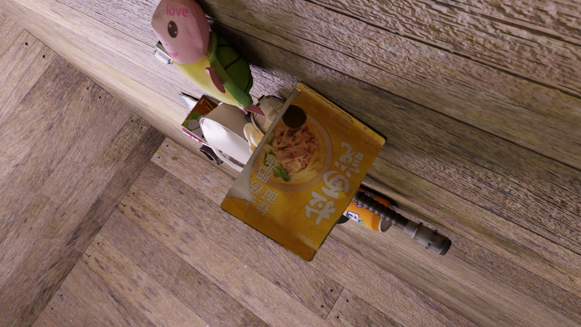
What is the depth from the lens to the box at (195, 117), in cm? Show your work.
Opposite edges: (203, 95), (203, 144)
True span across the line of sight ~ 15.2 cm
Apparent span = 144 - 95 = 49 px
Focal length ~ 420 px
Distance from the camera = focal length * true span / apparent span = 420 * 15.2 / 49 = 130.3 cm
